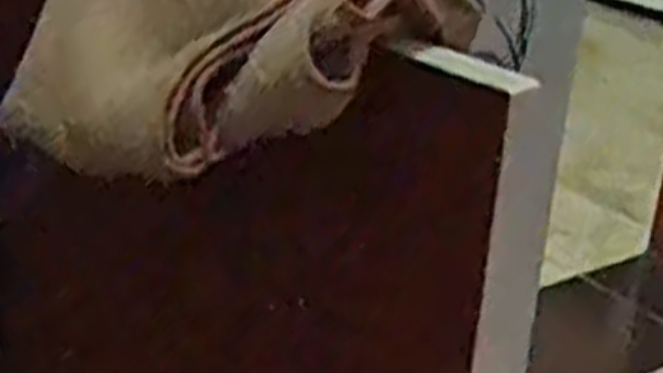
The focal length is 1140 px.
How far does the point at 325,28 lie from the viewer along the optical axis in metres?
0.32

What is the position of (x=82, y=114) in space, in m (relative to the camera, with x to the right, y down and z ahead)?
(-0.082, -0.024, 0.379)

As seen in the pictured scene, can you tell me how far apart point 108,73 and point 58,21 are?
0.130 ft

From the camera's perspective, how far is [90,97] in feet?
1.25

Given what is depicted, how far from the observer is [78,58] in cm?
39.1

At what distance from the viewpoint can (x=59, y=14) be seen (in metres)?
0.41

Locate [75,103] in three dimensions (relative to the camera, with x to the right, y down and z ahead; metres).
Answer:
(-0.086, -0.028, 0.383)

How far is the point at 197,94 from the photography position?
33.3 cm

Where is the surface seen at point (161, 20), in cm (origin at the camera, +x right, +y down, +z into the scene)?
(-5.6, -5.4, 37.4)

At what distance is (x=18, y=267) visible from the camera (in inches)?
23.54

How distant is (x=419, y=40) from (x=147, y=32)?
9.0cm

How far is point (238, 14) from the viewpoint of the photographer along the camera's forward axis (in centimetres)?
35.7

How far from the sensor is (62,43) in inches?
15.70

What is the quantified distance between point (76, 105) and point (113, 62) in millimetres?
19

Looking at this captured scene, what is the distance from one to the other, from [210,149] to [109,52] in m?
0.07

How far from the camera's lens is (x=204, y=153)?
337mm

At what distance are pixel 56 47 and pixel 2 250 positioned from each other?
22.6 cm

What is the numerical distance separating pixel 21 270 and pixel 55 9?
8.91 inches
